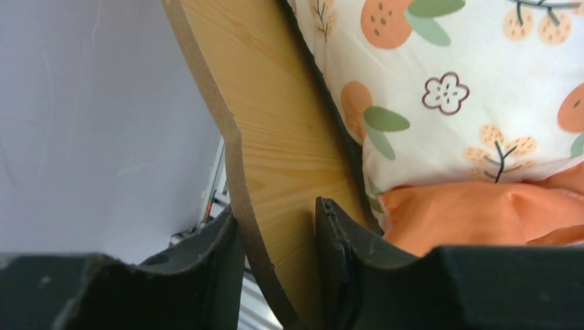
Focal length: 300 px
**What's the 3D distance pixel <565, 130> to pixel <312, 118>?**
About 5.8 in

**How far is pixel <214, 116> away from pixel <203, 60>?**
About 0.9 in

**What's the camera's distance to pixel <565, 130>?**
About 6.4 in

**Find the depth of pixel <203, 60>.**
About 4.8 in

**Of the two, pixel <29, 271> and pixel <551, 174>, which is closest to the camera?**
Pixel <29, 271>

